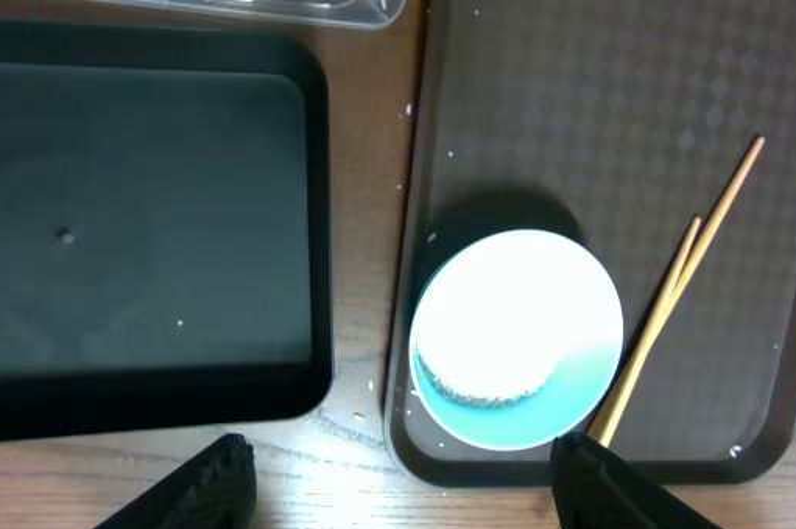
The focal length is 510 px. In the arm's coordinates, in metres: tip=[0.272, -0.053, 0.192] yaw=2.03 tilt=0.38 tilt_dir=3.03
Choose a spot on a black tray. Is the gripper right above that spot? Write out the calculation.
Black tray: at (112, 148)
Where the gripper would land: (326, 297)
Error right in the picture ≈ -0.105 m
Error up in the picture ≈ 0.076 m
Picture right, in the arm's axes = (cos(yaw), sin(yaw)) = (cos(2.03), sin(2.03)) = (-0.443, 0.896)
Picture up, in the arm's axes = (-sin(yaw), cos(yaw)) = (-0.896, -0.443)
Move = error right · picture right + error up · picture up = -0.105 · (-0.443, 0.896) + 0.076 · (-0.896, -0.443) = (-0.022, -0.128) m
Goal = tip + move = (0.272, -0.053) + (-0.022, -0.128) = (0.250, -0.181) m
Distance to move = √((-0.022)² + (-0.128)²) = 0.130 m
Lined up (within 0.02 m)? 0.130 ≥ 0.02, so no
